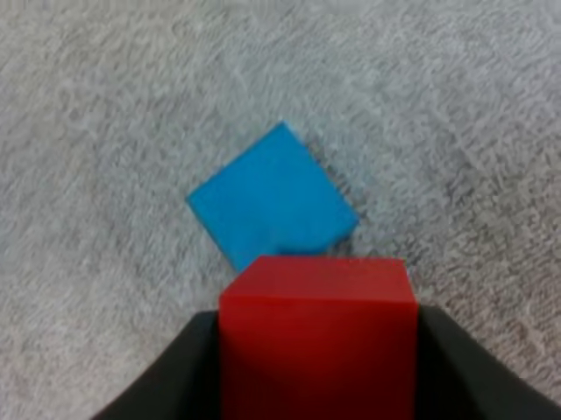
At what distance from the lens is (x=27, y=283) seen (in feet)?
0.682

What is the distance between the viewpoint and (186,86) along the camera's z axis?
212 mm

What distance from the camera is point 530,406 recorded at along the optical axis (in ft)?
0.242

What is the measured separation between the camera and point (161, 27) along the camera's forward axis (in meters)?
0.215

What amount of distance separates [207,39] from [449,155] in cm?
10.5

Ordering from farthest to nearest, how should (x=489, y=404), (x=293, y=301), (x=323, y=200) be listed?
(x=323, y=200)
(x=293, y=301)
(x=489, y=404)

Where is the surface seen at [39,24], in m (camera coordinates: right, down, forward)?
(-0.100, -0.079, 0.218)

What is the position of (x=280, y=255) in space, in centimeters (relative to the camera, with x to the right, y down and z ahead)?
(-0.2, 1.1, 15.6)

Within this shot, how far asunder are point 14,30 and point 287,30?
0.111 m

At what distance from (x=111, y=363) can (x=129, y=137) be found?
8.7 centimetres

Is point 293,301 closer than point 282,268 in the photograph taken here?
Yes

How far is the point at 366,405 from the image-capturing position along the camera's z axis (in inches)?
4.12

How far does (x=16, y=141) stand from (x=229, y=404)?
15.9 centimetres

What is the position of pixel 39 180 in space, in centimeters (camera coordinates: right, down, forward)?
(-9.7, -1.5, 21.2)

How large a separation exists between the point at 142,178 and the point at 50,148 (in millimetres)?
39

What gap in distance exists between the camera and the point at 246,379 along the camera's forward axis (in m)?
0.107

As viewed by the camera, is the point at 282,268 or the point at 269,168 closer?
the point at 282,268

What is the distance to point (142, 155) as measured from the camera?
211 millimetres

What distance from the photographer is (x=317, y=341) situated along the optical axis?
0.343 ft

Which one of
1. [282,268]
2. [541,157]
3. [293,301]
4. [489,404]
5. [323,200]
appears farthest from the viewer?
[541,157]

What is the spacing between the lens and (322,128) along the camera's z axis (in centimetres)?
20.7

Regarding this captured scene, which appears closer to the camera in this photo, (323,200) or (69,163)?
(323,200)

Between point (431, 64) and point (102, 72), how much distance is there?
5.10 inches
